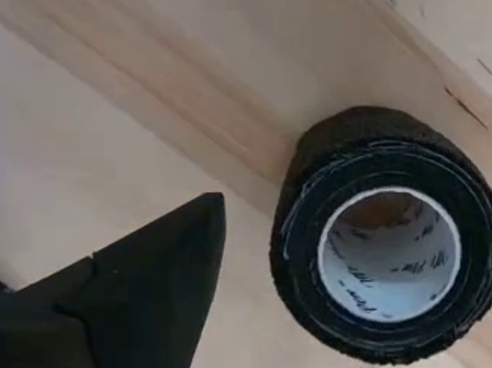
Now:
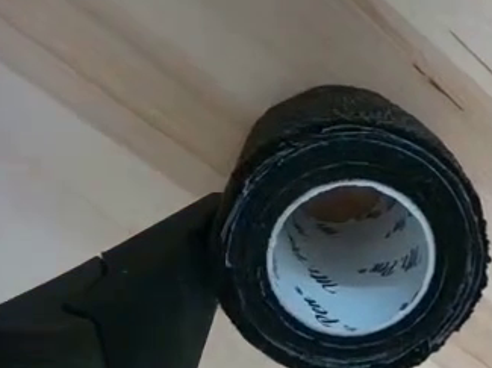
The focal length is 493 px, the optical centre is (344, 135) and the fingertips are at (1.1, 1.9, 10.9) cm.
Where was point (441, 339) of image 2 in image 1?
[465, 327]
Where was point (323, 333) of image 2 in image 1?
[363, 319]
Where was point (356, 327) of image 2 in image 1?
[392, 315]
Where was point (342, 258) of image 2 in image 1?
[376, 259]
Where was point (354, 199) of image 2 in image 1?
[390, 205]
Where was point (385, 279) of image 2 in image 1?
[415, 276]
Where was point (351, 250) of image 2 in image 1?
[384, 253]
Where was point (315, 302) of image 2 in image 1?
[355, 293]
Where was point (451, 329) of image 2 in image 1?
[475, 318]
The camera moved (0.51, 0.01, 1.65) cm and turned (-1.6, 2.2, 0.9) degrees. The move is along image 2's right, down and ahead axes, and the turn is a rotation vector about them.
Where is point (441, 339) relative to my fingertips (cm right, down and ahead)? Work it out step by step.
In image 1: (465, 327)
Lens distortion: small
With the camera's turn undone = (465, 327) rotated by (1.6, -2.2, -0.9) degrees = (447, 308)
Disparity in y = 308 - 339 = -31 px
Pixels from centre = 308 - 135 = 173 px
Depth = (focal length * move down - pixels from centre * move ahead) / disparity = (493 * 0.01 - 173 * 1.65) / (-31) = (4.93 - 285.45) / (-31) = -280.52 / (-31) = 9.0 cm
Right of the camera = (x - centre x) * depth / focal length = (441 - 344) * 9.0 / 493 = 1.8 cm
Down from the camera = (y - centre y) * depth / focal length = (339 - 135) * 9.0 / 493 = 3.7 cm
From the fingertips = (right, down, depth) - fingertips = (1.8, 3.7, 9.0) - (1.1, 1.9, 10.9) = (0.7, 1.8, -1.9) cm
Between the fingers? maybe
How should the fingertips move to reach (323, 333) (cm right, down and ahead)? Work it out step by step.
In image 1: (363, 319)
Lens distortion: small
With the camera's turn undone = (363, 319) rotated by (1.6, -2.2, -0.9) degrees = (347, 303)
Disparity in y = 303 - 333 = -30 px
Pixels from centre = 303 - 135 = 168 px
Depth = (focal length * move down - pixels from centre * move ahead) / disparity = (493 * 0.01 - 168 * 1.65) / (-30) = (4.93 - 277.2) / (-30) = -272.27 / (-30) = 9.1 cm
Right of the camera = (x - centre x) * depth / focal length = (323 - 344) * 9.1 / 493 = -0.4 cm
Down from the camera = (y - centre y) * depth / focal length = (333 - 135) * 9.1 / 493 = 3.7 cm
From the fingertips = (right, down, depth) - fingertips = (-0.4, 3.7, 9.1) - (1.1, 1.9, 10.9) = (-1.5, 1.8, -1.8) cm
Between the fingers? maybe
